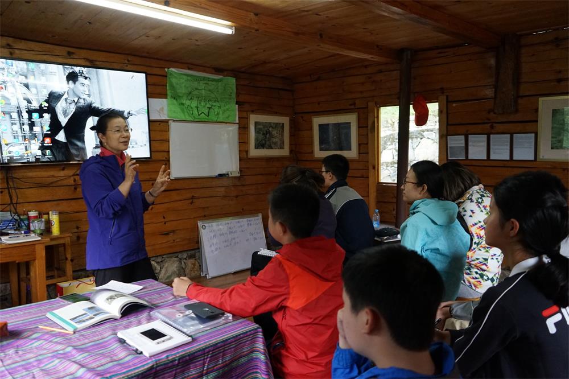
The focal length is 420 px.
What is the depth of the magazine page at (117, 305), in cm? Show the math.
Opposite edges: (98, 289), (148, 307)
True span across the view ≈ 22.1 cm
Span in the image = √((148 − 98)² + (307 − 289)²) = 53 px
Depth = focal length × true span / span in the image = 420 × 22.1 / 53 = 175.1 cm
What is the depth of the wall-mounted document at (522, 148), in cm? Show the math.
Opposite edges: (524, 133), (524, 160)
True span across the view ≈ 25.6 cm
Span in the image = 160 − 133 = 27 px
Depth = focal length × true span / span in the image = 420 × 25.6 / 27 = 398.2 cm
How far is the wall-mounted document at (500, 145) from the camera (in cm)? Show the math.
Opposite edges: (500, 134), (500, 160)
True span across the view ≈ 25.7 cm
Span in the image = 160 − 134 = 26 px
Depth = focal length × true span / span in the image = 420 × 25.7 / 26 = 415.2 cm
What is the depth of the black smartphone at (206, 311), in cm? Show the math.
Opposite edges: (186, 304), (219, 316)
True span across the view ≈ 14.0 cm
Span in the image = √((219 − 186)² + (316 − 304)²) = 35 px
Depth = focal length × true span / span in the image = 420 × 14.0 / 35 = 168.0 cm
